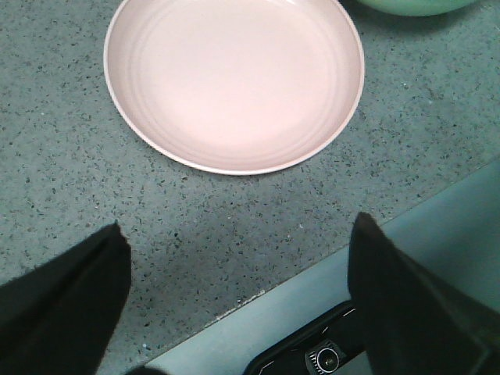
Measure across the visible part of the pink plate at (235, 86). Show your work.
Physical size ≈ 18.7 cm
Edge pixels: (108, 87), (362, 87)
Size in pixels = 362 - 108 = 254 px
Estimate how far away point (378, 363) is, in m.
0.096
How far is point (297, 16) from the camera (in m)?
0.336
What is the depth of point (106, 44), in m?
0.287
